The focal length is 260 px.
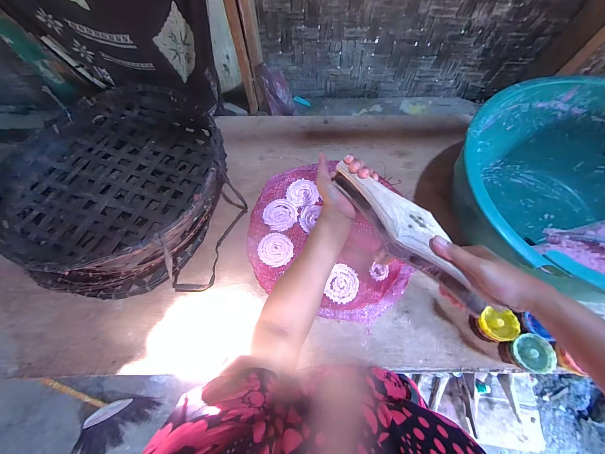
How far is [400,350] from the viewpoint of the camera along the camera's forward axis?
0.49 meters

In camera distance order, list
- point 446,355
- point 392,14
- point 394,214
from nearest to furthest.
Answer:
point 394,214 < point 446,355 < point 392,14

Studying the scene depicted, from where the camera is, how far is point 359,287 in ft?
1.74

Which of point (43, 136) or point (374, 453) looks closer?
point (374, 453)

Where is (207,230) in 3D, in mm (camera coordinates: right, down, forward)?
(-218, 8, 588)

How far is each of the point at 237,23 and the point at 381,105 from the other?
0.49m

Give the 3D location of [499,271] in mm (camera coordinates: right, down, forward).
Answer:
(232, 53, 301)

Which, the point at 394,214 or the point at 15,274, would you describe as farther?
the point at 15,274

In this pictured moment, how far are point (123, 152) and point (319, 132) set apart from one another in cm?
49.6

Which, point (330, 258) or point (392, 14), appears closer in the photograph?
point (330, 258)

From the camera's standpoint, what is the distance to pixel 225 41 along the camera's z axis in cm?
65.9

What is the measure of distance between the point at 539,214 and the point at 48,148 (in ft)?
3.73

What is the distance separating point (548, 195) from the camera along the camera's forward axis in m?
0.60

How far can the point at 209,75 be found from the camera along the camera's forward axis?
24.26 inches

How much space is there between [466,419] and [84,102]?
1485mm

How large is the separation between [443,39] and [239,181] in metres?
0.67

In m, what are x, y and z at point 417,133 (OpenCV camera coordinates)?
(0.313, -0.253, 0.694)

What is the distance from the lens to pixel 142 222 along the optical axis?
55.0cm

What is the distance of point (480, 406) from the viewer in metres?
0.92

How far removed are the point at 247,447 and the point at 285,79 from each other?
875mm

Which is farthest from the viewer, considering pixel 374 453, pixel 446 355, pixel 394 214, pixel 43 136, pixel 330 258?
pixel 43 136

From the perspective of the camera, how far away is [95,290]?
52.6 cm

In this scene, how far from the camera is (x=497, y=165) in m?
0.64
